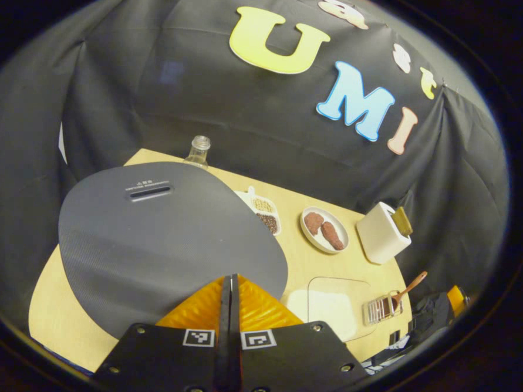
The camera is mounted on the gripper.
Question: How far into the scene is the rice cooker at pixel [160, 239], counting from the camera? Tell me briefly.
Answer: Estimated at 0.149 m.

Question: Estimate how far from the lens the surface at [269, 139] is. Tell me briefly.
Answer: About 0.694 m from the camera.

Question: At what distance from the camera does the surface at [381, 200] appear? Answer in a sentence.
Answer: I'd estimate 1.092 m.

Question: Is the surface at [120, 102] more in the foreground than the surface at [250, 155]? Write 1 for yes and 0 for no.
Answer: 1

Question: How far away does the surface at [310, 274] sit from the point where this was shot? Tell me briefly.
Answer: Depth: 0.458 m.

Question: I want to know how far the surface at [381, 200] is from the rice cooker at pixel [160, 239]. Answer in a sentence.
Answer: It comes to 1.314 m.

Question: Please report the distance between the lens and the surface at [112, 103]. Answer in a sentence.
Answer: It's 0.417 m away.

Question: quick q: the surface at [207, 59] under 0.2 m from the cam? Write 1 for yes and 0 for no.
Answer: 0

